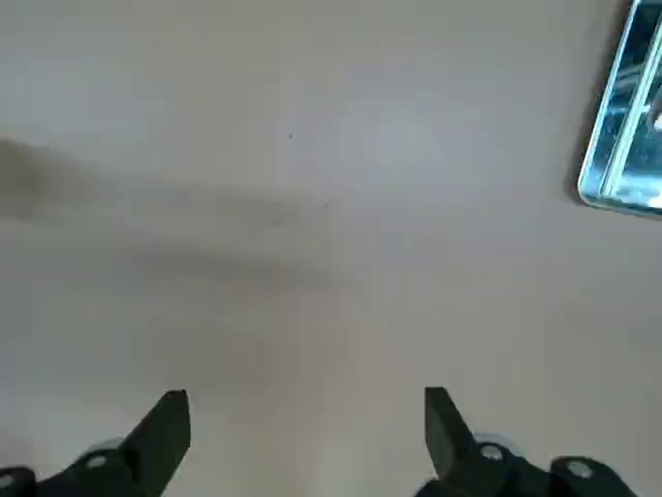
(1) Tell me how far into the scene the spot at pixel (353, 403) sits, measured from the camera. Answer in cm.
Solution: 59.4
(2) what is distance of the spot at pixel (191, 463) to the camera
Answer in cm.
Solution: 61.4
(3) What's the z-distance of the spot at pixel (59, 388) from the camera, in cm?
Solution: 59.1
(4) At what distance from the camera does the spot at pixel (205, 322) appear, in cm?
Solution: 57.1
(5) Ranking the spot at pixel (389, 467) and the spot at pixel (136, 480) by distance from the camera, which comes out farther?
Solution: spot at pixel (389, 467)
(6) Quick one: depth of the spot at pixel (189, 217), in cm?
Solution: 54.3
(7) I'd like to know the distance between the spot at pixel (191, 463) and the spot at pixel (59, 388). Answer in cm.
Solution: 22.7
